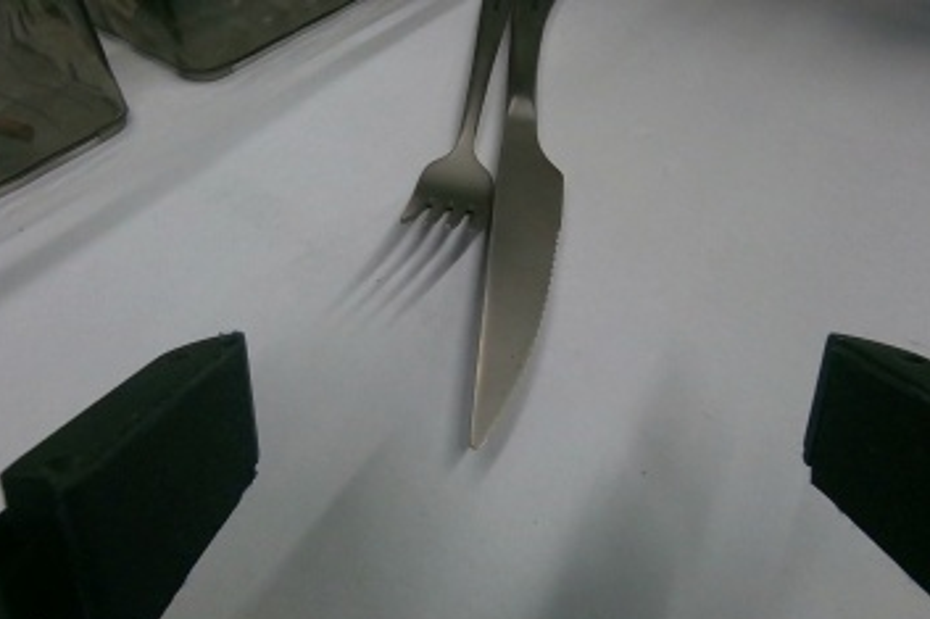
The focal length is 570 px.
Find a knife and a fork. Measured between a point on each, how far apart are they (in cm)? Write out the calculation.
Knife: pixel (522, 230), depth ~ 16.2 cm
Fork: pixel (454, 190), depth ~ 17.3 cm
Offset across the image ~ 2.4 cm
Depth offset = 17.3 - 16.2 = 1.1 cm
Distance = sqrt(offset across the image**2 + depth offset**2) = sqrt(2.4**2 + 1.1**2) = 2.6 cm
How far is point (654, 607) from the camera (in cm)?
11.3
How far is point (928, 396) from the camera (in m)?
0.07
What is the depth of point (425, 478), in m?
0.12
